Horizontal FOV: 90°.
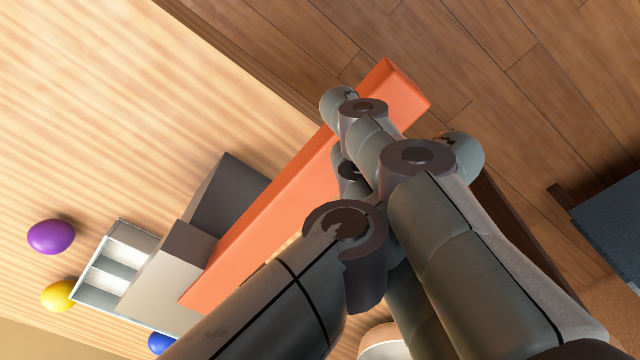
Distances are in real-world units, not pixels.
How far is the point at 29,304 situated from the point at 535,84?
149.1 cm

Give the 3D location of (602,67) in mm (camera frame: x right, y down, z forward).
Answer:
(979, -390, 1113)

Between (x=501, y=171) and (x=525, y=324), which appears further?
(x=501, y=171)

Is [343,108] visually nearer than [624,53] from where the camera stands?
Yes

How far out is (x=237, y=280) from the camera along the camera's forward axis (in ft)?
0.723

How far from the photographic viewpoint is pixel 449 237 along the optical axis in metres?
0.055

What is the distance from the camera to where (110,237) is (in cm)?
37.0

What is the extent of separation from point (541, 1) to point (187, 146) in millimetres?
1184

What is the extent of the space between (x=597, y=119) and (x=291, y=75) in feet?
3.843

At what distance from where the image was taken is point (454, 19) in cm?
103.5

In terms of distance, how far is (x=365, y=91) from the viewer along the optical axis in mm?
152

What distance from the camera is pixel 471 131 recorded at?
1263 mm

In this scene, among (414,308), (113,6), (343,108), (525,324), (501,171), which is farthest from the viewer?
(501,171)

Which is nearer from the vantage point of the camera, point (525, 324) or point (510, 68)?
point (525, 324)

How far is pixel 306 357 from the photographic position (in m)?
0.057

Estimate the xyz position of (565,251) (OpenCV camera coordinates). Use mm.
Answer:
(1257, 366, 1644)

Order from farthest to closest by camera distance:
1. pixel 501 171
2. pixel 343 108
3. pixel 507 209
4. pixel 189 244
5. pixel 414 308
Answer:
pixel 501 171 → pixel 507 209 → pixel 189 244 → pixel 343 108 → pixel 414 308

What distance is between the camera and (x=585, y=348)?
0.038 m

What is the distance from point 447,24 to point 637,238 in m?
0.925

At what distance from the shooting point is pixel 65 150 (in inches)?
13.43

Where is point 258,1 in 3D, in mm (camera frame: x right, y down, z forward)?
(-195, -565, 1016)

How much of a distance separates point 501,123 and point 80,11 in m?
1.330

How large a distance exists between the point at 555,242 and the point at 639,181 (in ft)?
1.911
